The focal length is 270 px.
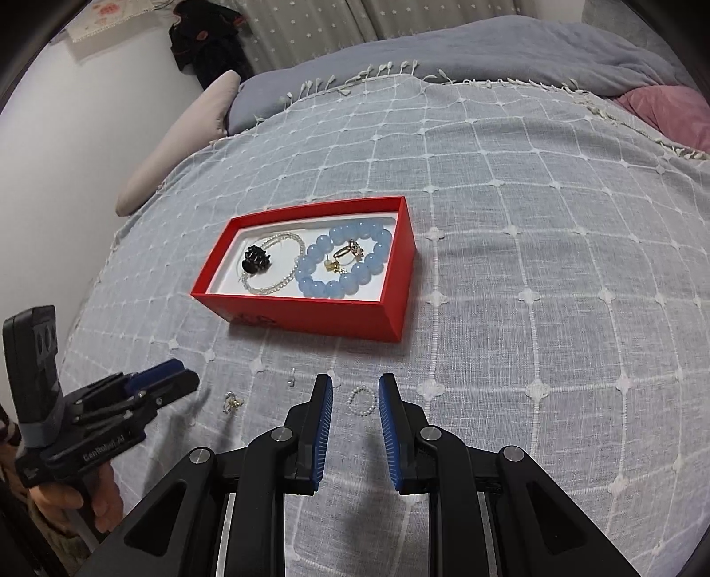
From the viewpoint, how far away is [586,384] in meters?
0.13

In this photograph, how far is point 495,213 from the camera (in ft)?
0.71

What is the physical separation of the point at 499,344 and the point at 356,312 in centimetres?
9.9

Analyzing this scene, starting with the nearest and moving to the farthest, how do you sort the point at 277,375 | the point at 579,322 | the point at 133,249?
the point at 579,322 → the point at 277,375 → the point at 133,249

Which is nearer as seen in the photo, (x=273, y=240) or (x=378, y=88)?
(x=273, y=240)

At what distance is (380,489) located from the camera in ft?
0.48

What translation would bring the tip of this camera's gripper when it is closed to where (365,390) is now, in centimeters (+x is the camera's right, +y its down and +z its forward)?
(0.5, 1.7, 5.4)

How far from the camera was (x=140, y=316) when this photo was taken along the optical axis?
1.141ft

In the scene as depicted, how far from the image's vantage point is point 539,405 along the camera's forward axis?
0.14 metres

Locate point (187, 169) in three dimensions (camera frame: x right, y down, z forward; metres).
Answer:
(-0.506, -0.432, 0.626)

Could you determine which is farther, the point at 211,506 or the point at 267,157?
the point at 267,157

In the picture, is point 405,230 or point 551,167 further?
point 551,167

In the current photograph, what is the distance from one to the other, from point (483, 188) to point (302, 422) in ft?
0.88

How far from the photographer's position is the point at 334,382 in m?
0.19

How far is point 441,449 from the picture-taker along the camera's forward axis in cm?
7.1

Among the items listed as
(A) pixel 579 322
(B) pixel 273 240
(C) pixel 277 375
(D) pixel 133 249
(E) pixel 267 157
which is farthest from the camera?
(D) pixel 133 249

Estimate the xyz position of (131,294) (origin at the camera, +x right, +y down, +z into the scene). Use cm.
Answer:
(-44.2, -3.5, 40.4)

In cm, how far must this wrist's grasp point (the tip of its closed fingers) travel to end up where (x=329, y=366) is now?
7.6

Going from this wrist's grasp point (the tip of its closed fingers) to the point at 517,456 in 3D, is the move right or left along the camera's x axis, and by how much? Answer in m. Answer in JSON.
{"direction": "right", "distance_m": 0.047}

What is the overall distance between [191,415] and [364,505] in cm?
18.6

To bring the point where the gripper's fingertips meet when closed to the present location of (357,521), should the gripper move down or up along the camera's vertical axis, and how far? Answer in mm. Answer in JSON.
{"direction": "down", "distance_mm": 97}

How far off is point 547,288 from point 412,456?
17.2 centimetres

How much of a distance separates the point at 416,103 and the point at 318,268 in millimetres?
438

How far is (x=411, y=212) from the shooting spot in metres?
0.25

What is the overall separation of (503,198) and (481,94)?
321 mm

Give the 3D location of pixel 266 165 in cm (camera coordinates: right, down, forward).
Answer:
(-16.2, -26.5, 42.3)

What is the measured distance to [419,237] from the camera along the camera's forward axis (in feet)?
0.77
